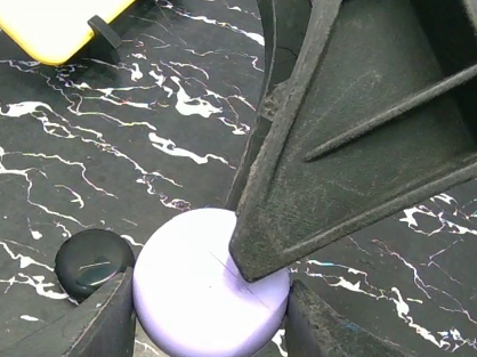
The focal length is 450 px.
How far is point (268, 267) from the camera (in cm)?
12.4
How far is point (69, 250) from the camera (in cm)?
27.5
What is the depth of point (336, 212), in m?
0.124
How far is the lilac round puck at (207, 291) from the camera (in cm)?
13.6
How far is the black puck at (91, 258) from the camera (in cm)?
27.6
